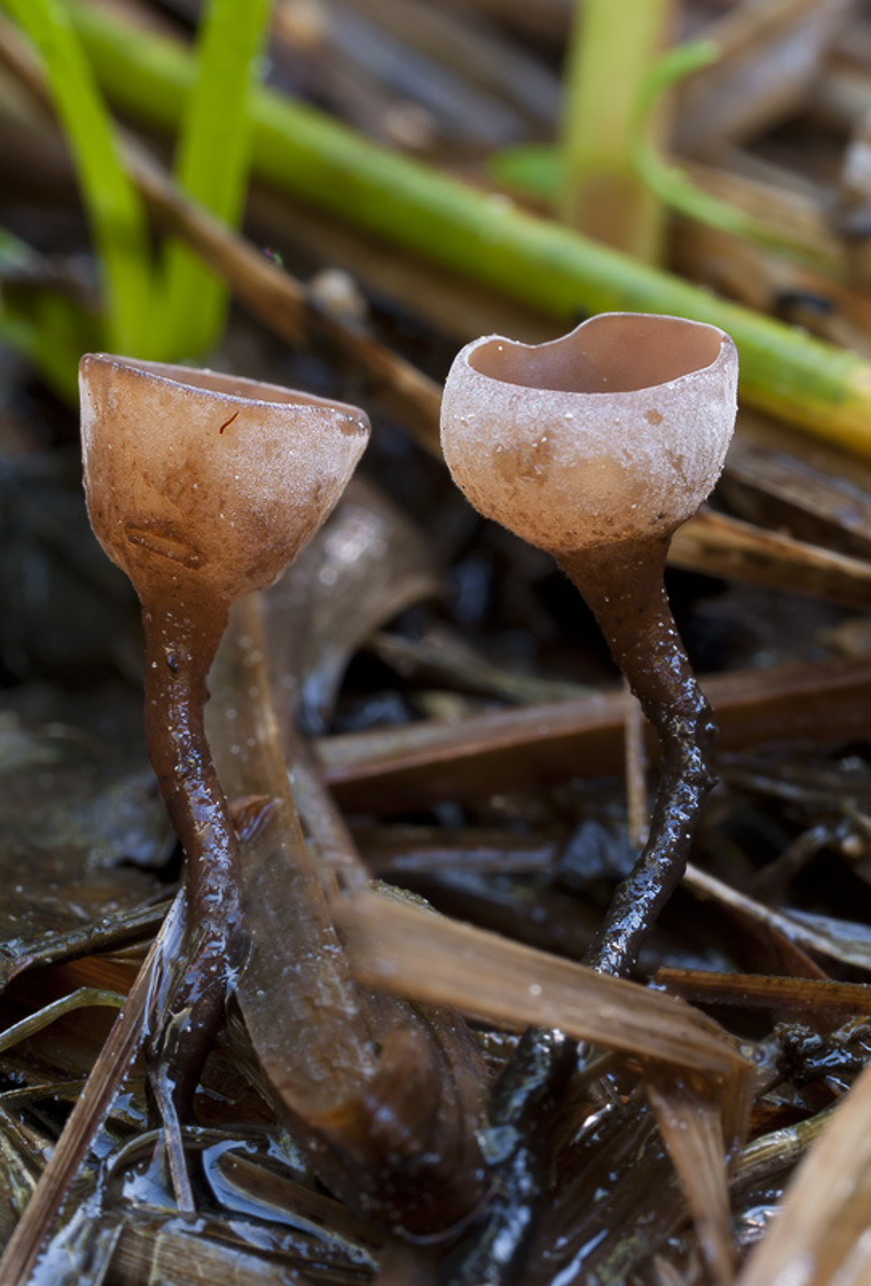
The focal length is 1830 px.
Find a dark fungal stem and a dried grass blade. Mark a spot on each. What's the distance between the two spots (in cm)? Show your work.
Dark fungal stem: pixel (196, 836), depth ≈ 4.6 cm
Dried grass blade: pixel (535, 994), depth ≈ 3.9 cm
Offset across the image ≈ 0.8 cm
Depth offset = 4.6 − 3.9 = 0.7 cm
Total distance = √(offset across the image² + depth offset²) = √(0.8² + 0.7²) = 1.1 cm
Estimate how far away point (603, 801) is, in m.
0.056
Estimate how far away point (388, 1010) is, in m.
0.043
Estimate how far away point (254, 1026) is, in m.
0.043
